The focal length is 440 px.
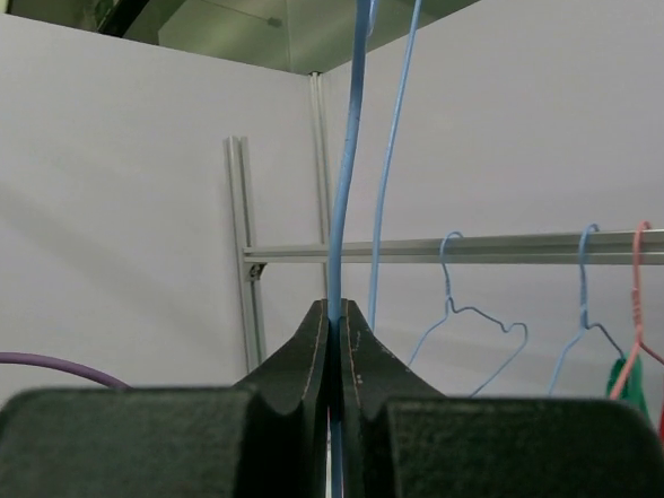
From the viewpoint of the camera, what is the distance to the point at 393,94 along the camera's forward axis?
0.938 metres

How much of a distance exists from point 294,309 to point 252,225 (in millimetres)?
271

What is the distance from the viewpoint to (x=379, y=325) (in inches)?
41.26

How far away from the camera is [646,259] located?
1.238 feet

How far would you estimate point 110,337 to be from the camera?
82.3 cm

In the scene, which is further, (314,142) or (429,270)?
(314,142)

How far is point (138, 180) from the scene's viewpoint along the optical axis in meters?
0.861

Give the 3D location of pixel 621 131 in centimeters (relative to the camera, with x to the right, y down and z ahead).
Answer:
(42.1, -17.1, 63.3)

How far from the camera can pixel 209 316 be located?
0.952 metres

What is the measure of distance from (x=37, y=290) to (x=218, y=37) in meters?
2.722

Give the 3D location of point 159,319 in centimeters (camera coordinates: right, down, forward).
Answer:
(-34.6, 14.1, 88.4)

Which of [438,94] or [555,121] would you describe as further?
[438,94]

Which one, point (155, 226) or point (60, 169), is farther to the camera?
point (155, 226)

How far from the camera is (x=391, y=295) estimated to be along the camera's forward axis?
3.316 feet

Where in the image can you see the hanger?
(347, 154)

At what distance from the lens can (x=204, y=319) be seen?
94.6 cm

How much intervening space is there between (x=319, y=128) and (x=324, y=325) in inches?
41.51

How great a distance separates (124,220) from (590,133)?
818 millimetres
